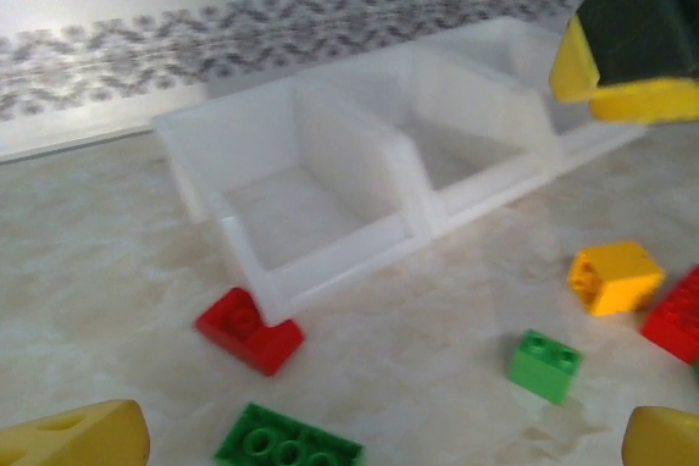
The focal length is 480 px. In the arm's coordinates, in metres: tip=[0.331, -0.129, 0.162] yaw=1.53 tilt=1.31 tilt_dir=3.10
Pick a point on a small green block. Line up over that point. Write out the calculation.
Small green block: at (544, 366)
Going straight down, the gripper lands: below the picture
Offset right in the picture ≈ 0.083 m
Offset up in the picture ≈ 0.099 m
Picture right, in the arm's axes = (cos(yaw), sin(yaw)) = (cos(1.53), sin(1.53)) = (0.041, 0.999)
Picture up, in the arm's axes = (-sin(yaw), cos(yaw)) = (-0.999, 0.041)
Move = offset right × picture right + offset up × picture up = 0.083 × (0.041, 0.999) + 0.099 × (-0.999, 0.041) = (-0.095, 0.087) m
Target = tip + move = (0.331, -0.129) + (-0.095, 0.087) = (0.236, -0.042) m
Length of the move = √((-0.095)² + 0.087²) = 0.129 m
Already lined up (within 0.02 m)? 0.129 ≥ 0.02, so no
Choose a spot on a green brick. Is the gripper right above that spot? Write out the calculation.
Green brick: at (295, 462)
Going straight down, the gripper lands: below the picture
Offset right in the picture ≈ -0.041 m
Offset up in the picture ≈ 0.057 m
Picture right, in the arm's axes = (cos(yaw), sin(yaw)) = (cos(1.53), sin(1.53)) = (0.041, 0.999)
Picture up, in the arm's axes = (-sin(yaw), cos(yaw)) = (-0.999, 0.041)
Move = offset right × picture right + offset up × picture up = -0.041 × (0.041, 0.999) + 0.057 × (-0.999, 0.041) = (-0.059, -0.039) m
Target = tip + move = (0.331, -0.129) + (-0.059, -0.039) = (0.272, -0.168) m
Length of the move = √((-0.059)² + (-0.039)²) = 0.071 m
Lined up (within 0.02 m)? 0.071 ≥ 0.02, so no
